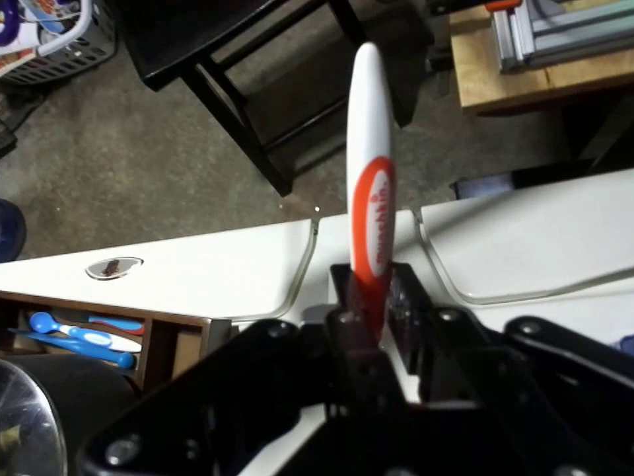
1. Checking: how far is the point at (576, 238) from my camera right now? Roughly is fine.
Depth: 49 centimetres.
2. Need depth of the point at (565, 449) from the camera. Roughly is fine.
About 8 centimetres.
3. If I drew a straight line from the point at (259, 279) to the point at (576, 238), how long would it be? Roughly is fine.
About 33 centimetres apart.
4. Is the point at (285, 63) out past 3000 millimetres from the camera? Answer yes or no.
No
